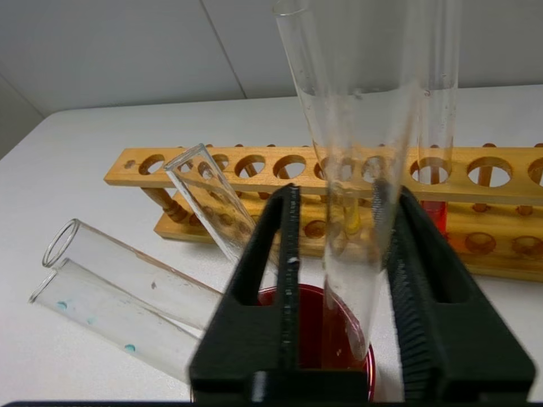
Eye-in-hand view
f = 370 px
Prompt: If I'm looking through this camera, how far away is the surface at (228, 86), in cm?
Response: roughly 49.5 cm

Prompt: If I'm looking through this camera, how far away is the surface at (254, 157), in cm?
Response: roughly 25.8 cm

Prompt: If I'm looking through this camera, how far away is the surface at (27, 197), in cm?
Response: roughly 50.4 cm

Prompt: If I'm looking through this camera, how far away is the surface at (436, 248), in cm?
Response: roughly 12.6 cm

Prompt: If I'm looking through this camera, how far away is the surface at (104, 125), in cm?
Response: roughly 57.4 cm

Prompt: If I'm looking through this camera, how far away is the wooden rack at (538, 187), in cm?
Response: roughly 16.8 cm

